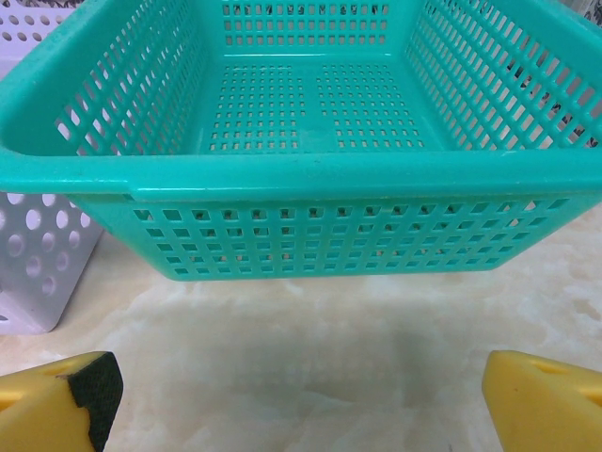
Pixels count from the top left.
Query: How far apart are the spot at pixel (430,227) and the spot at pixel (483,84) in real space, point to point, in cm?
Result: Approximately 15.7 centimetres
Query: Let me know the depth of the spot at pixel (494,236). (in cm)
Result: Approximately 16.6 centimetres
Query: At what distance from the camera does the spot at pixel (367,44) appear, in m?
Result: Approximately 0.384 metres
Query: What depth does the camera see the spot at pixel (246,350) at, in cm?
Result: Approximately 17.7 centimetres
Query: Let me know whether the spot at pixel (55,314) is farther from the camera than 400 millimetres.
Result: No
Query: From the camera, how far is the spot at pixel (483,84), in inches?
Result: Approximately 9.8 inches
